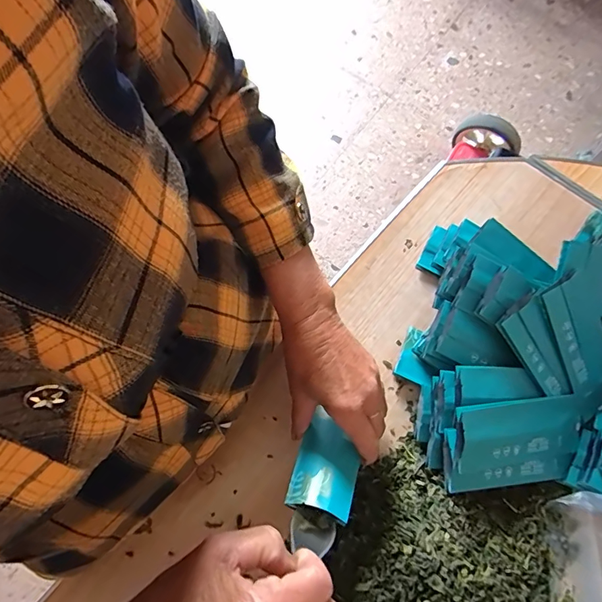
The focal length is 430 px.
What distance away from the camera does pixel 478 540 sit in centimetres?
35.8

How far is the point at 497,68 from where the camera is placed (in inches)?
56.96

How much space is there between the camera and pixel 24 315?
141 millimetres

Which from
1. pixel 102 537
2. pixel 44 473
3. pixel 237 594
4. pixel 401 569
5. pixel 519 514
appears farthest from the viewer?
pixel 519 514

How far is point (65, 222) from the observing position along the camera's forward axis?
0.15 m

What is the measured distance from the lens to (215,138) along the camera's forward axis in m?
0.31

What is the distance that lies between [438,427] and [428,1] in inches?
67.59

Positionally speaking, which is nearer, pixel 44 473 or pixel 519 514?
pixel 44 473

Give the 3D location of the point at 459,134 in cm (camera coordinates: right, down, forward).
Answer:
(46.1, -48.6, 124.4)

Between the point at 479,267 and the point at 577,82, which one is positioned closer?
the point at 479,267

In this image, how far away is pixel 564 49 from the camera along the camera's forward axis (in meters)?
1.45

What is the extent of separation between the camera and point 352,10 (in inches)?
62.36

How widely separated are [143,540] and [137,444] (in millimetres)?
205

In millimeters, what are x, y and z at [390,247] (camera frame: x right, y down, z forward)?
(103, -61, 489)

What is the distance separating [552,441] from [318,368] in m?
0.23

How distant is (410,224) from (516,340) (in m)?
0.18

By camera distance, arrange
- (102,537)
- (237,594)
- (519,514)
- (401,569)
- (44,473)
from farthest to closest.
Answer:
(519,514)
(401,569)
(102,537)
(237,594)
(44,473)

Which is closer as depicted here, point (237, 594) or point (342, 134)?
point (237, 594)

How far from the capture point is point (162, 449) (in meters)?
0.28

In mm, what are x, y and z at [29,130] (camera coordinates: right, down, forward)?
(-85, -53, 134)

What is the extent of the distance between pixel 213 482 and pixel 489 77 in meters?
1.53

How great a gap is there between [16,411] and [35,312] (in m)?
0.04

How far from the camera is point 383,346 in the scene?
45.6cm
